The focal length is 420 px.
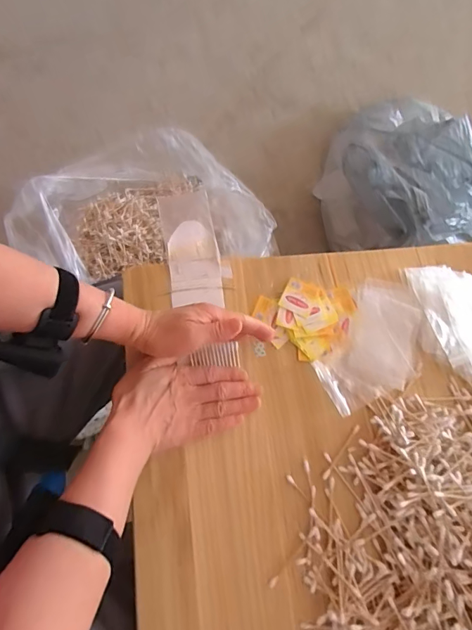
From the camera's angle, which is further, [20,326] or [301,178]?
[301,178]

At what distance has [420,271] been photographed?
0.55 meters

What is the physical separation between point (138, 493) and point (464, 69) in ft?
4.95

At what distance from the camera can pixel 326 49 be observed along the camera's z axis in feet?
4.38

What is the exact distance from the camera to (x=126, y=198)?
0.97 meters

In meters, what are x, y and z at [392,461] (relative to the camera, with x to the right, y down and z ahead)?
(0.157, 0.144, 0.485)

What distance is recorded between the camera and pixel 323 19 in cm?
128.9

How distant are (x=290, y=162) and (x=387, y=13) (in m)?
0.56

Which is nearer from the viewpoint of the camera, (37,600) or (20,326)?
(37,600)

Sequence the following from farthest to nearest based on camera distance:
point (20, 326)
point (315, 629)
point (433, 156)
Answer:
point (433, 156) > point (315, 629) > point (20, 326)

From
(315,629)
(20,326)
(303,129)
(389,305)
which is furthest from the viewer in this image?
(303,129)

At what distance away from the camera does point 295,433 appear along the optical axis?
1.614 feet

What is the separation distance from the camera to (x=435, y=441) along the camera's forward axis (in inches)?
18.97

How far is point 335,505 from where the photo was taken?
1.586 ft

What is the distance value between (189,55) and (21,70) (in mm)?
570

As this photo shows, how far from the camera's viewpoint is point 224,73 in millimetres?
1364

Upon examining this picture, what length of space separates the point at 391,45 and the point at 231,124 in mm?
550

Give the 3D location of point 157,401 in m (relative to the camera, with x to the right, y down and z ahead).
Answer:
(-0.082, 0.081, 0.436)

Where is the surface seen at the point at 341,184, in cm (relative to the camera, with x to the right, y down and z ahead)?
(25.3, -33.1, 102.6)

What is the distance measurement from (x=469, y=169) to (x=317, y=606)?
904 mm

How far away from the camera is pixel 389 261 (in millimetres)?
560

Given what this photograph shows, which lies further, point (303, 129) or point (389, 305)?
point (303, 129)

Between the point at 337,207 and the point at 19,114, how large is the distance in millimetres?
1125
